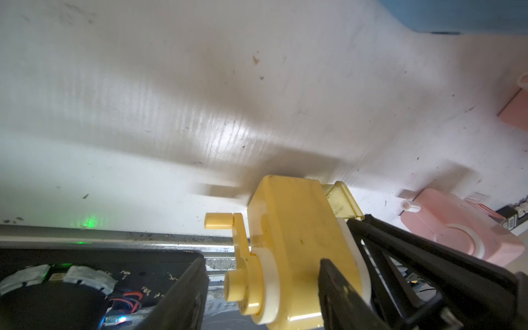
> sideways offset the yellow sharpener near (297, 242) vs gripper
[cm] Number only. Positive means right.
1.9
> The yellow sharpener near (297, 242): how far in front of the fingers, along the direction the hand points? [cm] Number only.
1.2
